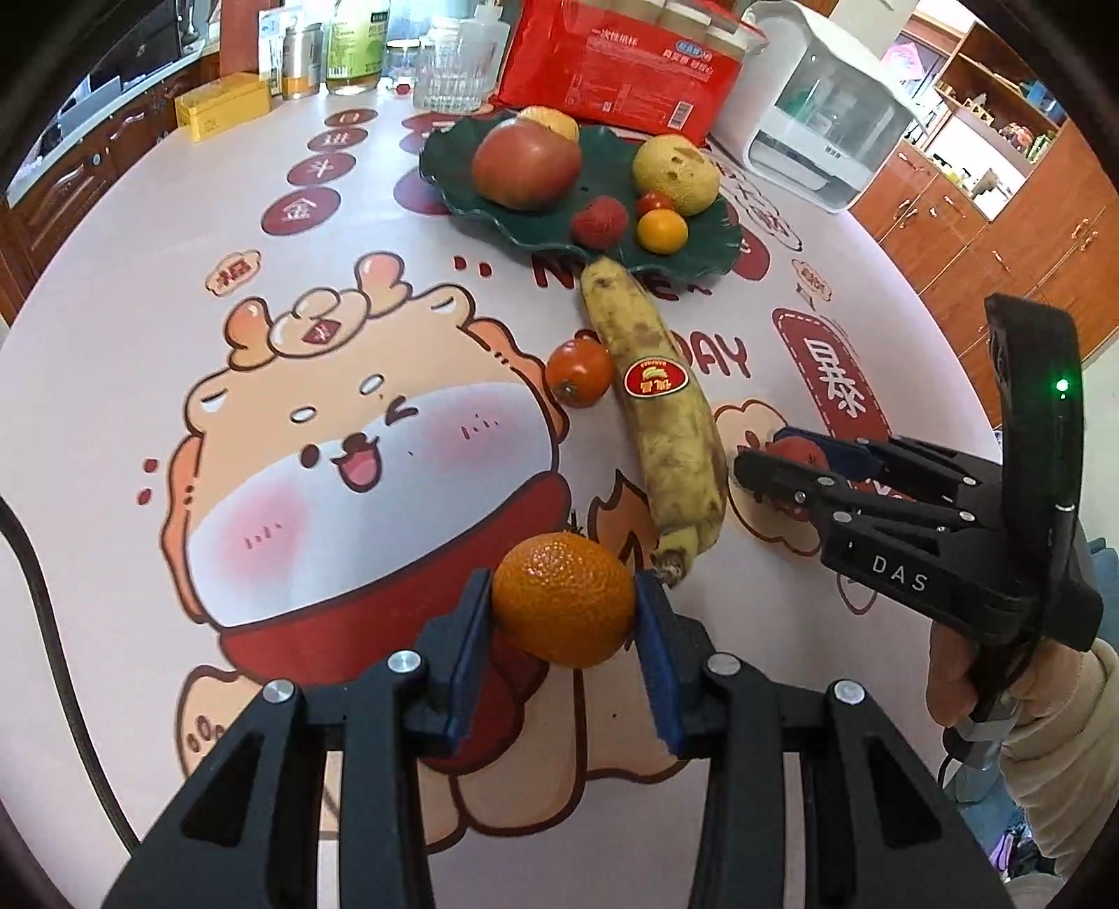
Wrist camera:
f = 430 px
Depth estimate for the cherry tomato at pixel (579, 373), please.
A) 0.171 meters B) 0.038 meters C) 0.104 meters D) 0.063 meters

A) 0.171 meters

Across, is the cherry tomato at pixel (579, 373) bigger than 0.05 meters?
A) Yes B) No

B) No

Which lies at the greater depth: the orange mandarin at pixel (564, 598) or the green plate at pixel (455, 151)?
A) the orange mandarin B) the green plate

B) the green plate

How much distance separates the camera from the spotted banana at pixel (658, 413)?
A) 0.044 meters B) 0.155 meters C) 0.082 meters

B) 0.155 meters

